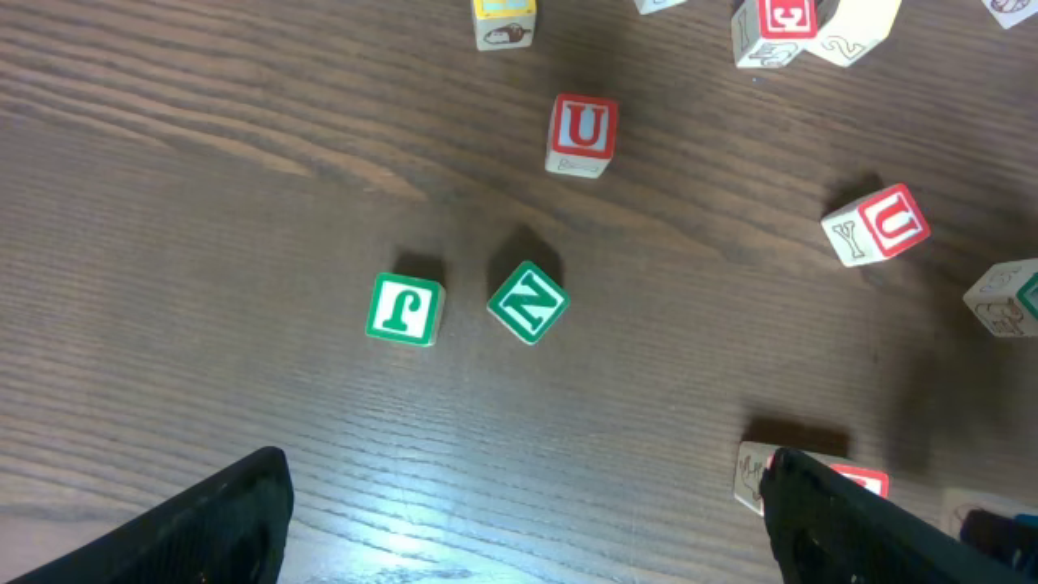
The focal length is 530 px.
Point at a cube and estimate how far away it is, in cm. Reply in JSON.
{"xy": [878, 226], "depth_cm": 26.0}
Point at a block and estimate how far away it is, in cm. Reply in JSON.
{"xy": [527, 305], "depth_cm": 24.6}
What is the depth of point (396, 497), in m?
0.27
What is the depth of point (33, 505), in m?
0.25
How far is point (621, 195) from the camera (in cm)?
28.4
